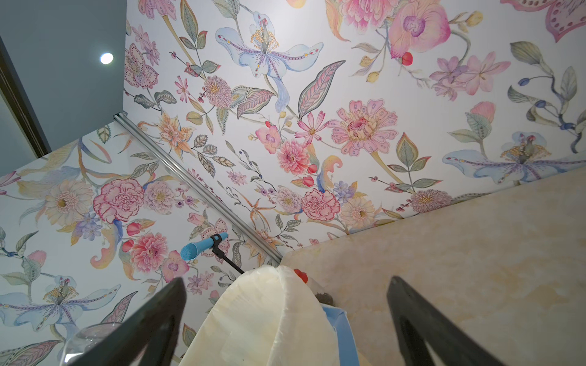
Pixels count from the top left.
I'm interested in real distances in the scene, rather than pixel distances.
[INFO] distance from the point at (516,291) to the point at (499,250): 7.2 cm
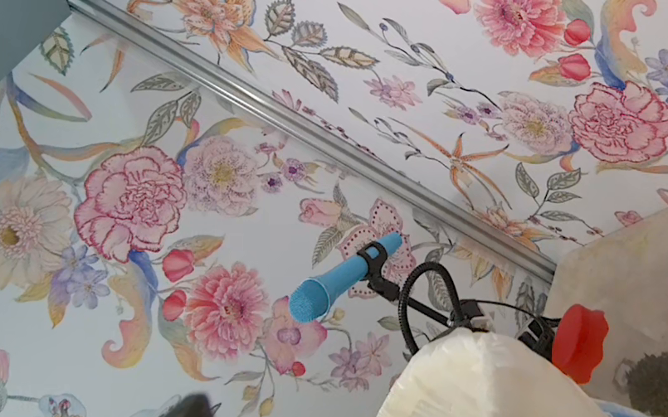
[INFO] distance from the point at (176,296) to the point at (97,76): 37.1 cm
